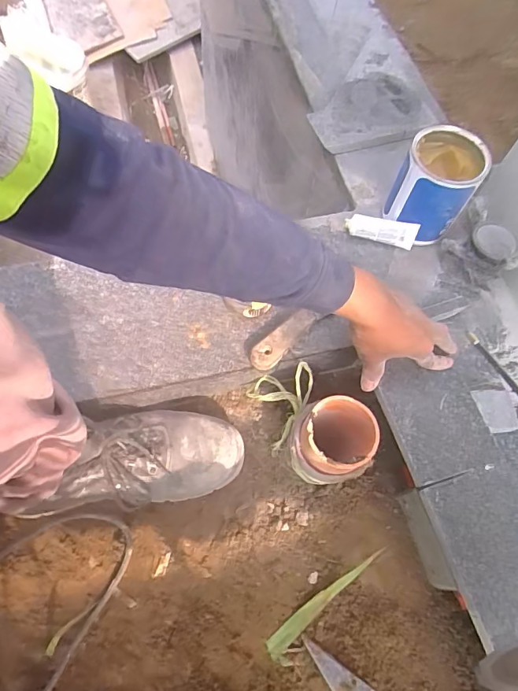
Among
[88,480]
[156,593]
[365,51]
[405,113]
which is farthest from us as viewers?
[365,51]

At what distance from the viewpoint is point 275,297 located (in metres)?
0.381

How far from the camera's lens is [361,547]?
1.819 ft

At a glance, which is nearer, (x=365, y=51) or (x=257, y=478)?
(x=257, y=478)

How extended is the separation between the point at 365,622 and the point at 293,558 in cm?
11.0

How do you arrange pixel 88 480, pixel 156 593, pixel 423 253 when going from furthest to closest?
pixel 423 253 > pixel 156 593 > pixel 88 480

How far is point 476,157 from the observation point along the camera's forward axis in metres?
0.593

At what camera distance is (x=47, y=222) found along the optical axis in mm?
249

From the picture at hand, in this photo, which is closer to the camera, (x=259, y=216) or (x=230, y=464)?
(x=259, y=216)

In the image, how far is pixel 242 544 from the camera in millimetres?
543

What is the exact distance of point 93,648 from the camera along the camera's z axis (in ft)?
1.606

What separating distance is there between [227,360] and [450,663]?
0.449 meters

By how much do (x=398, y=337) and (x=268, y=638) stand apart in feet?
1.238

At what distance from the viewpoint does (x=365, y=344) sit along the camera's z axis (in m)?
0.447

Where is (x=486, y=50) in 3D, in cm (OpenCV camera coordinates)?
(57.5, -74.4, 110.6)

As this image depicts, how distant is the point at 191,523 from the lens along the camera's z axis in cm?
55.3

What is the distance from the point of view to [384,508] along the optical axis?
586 mm

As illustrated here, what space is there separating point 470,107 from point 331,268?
0.911 meters

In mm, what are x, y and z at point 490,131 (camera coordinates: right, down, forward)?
(523, -482, 988)

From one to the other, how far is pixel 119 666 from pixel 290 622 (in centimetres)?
19.7

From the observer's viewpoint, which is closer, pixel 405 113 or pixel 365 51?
pixel 405 113

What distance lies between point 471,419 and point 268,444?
253 mm

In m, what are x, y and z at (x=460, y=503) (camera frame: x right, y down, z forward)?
(0.212, 0.167, 0.462)
